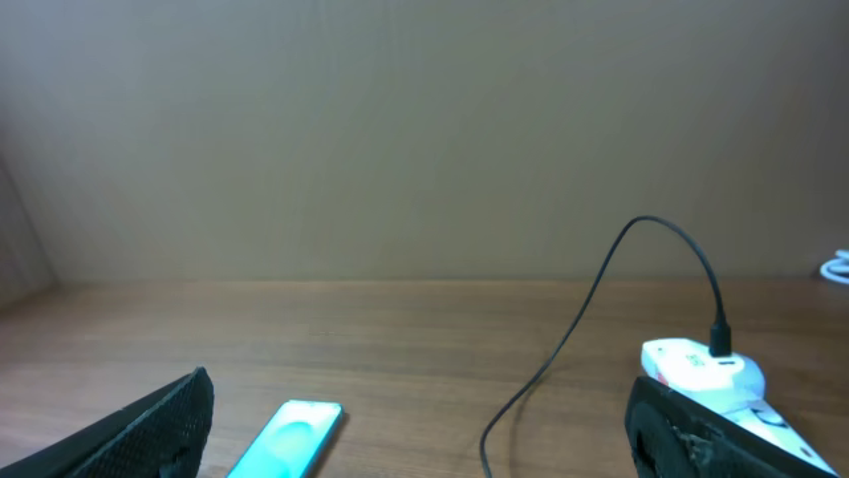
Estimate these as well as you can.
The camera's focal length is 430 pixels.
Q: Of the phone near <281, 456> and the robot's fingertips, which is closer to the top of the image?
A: The robot's fingertips
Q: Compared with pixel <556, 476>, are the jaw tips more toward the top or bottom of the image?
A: Top
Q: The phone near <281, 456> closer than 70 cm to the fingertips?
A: Yes
